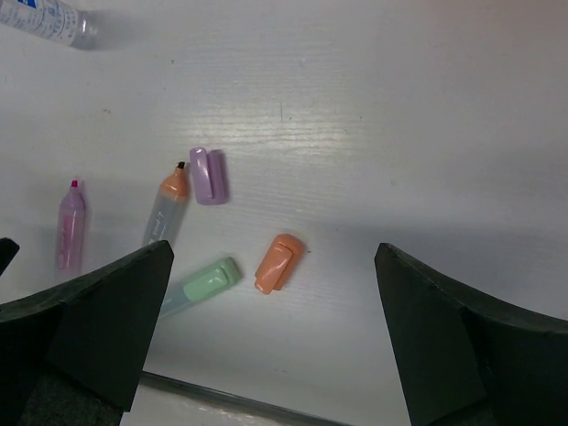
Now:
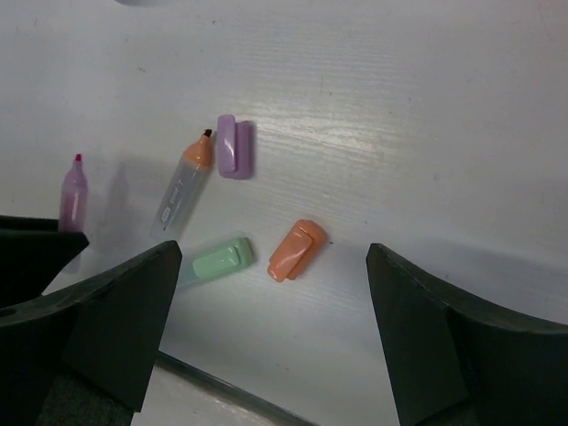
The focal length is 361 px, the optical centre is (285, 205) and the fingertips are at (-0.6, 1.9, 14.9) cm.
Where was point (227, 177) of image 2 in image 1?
[205, 204]
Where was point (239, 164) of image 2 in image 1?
[215, 191]
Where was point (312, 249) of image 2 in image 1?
[293, 260]
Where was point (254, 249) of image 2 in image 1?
[239, 267]
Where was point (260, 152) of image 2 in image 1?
[233, 177]
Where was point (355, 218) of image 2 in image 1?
[327, 227]
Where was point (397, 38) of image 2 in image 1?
[343, 64]
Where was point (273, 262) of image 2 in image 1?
[259, 276]
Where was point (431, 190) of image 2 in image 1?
[390, 194]
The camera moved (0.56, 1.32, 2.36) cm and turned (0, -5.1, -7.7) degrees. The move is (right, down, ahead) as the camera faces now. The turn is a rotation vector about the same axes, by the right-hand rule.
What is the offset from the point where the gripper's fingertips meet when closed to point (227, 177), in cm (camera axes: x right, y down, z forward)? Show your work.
Same point in image 1: (205, 204)
Lens distortion: small
With the camera's turn undone = (205, 204) rotated by (0, 5.1, 7.7) degrees = (239, 196)
Parallax in y = 196 - 177 = 19 px
Pixels from centre = 196 - 205 = -9 px
Depth = (focal length × move down - pixels from centre × move ahead) / parallax = (361 × 1.32 - (-9) × 2.36) / 19 = (476.52 - (-21.24)) / 19 = 497.76 / 19 = 26.2 cm
Right of the camera = (x - centre x) × depth / focal length = (227 - 285) × 26.2 / 361 = -4.2 cm
Down from the camera = (y - centre y) × depth / focal length = (177 - 205) × 26.2 / 361 = -2.0 cm
Offset = (right, down, depth) - fingertips = (-4.2, -2.0, 26.2) - (-0.6, 1.9, 14.9) = (-3.6, -3.9, 11.3) cm
Between the fingers? no
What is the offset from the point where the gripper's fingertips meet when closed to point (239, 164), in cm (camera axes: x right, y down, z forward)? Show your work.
Same point in image 1: (215, 191)
Lens distortion: small
With the camera's turn undone = (215, 191) rotated by (0, 5.1, 7.7) degrees = (250, 184)
Parallax in y = 184 - 164 = 20 px
Pixels from centre = 184 - 205 = -21 px
Depth = (focal length × move down - pixels from centre × move ahead) / parallax = (361 × 1.32 - (-21) × 2.36) / 20 = (476.52 - (-49.56)) / 20 = 526.08 / 20 = 26.3 cm
Right of the camera = (x - centre x) × depth / focal length = (239 - 285) × 26.3 / 361 = -3.4 cm
Down from the camera = (y - centre y) × depth / focal length = (164 - 205) × 26.3 / 361 = -3.0 cm
Offset = (right, down, depth) - fingertips = (-3.4, -3.0, 26.3) - (-0.6, 1.9, 14.9) = (-2.8, -4.9, 11.4) cm
Between the fingers? no
